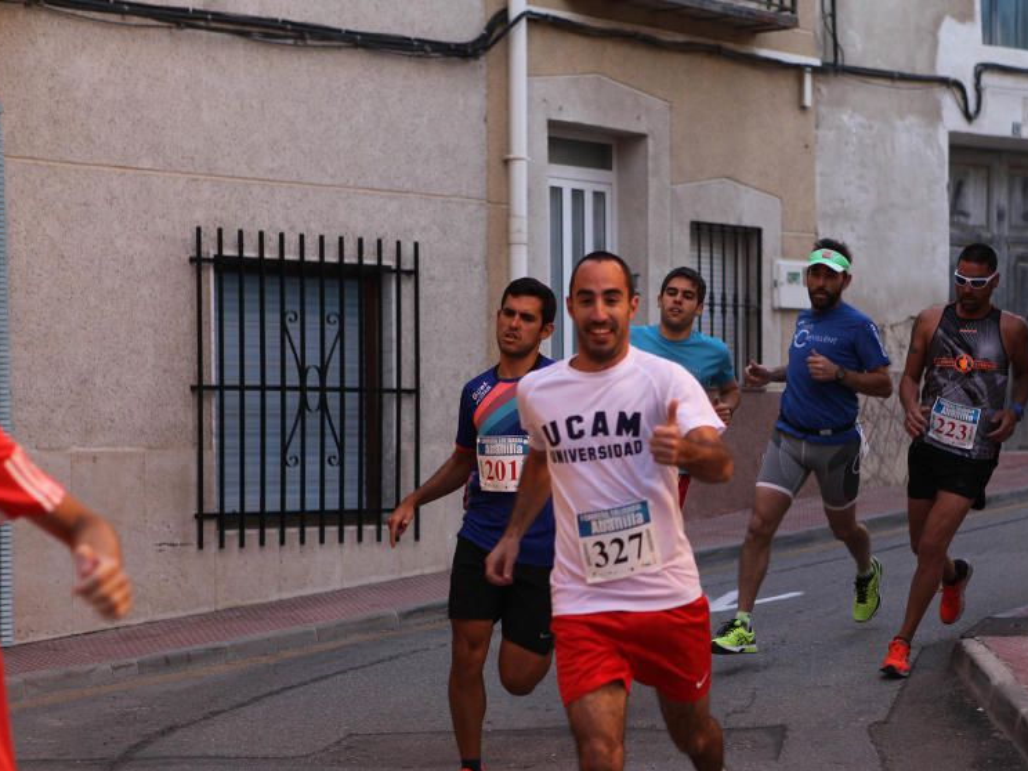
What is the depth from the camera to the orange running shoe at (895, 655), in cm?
885.9
